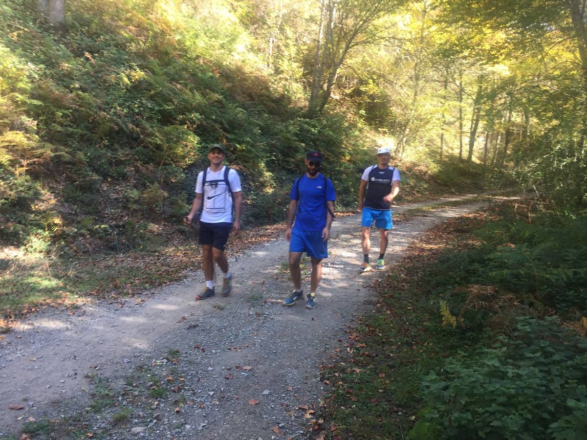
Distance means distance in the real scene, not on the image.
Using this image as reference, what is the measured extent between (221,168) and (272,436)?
3.74 m

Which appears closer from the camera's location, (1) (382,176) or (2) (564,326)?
(2) (564,326)

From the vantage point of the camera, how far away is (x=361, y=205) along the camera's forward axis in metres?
7.57

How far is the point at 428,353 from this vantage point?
4637mm

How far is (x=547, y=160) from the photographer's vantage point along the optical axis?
8.93m

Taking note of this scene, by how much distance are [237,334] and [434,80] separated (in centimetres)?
2375

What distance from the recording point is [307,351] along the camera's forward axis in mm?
4730

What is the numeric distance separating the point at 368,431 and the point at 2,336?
14.2ft

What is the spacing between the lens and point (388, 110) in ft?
80.8

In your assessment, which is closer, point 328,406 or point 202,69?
point 328,406

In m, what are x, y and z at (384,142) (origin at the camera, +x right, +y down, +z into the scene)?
(5.45, -4.65, 24.00)

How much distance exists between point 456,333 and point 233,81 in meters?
14.8

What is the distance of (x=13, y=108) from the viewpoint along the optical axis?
8.61 metres

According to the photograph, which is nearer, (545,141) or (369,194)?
(369,194)

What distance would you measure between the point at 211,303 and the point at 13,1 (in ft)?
42.1

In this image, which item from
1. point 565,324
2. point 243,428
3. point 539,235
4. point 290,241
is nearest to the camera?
point 243,428

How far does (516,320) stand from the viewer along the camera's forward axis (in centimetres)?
432

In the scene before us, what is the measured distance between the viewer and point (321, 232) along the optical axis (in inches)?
223

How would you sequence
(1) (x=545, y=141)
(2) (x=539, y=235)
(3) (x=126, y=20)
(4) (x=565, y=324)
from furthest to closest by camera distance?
(3) (x=126, y=20) > (1) (x=545, y=141) > (2) (x=539, y=235) > (4) (x=565, y=324)

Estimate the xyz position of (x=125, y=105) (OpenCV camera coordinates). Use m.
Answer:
(-4.75, -3.23, 11.38)

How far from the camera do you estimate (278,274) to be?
7.50 meters

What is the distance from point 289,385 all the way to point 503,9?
989 centimetres

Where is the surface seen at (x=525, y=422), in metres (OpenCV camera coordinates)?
(1.45, 1.27, 2.52)
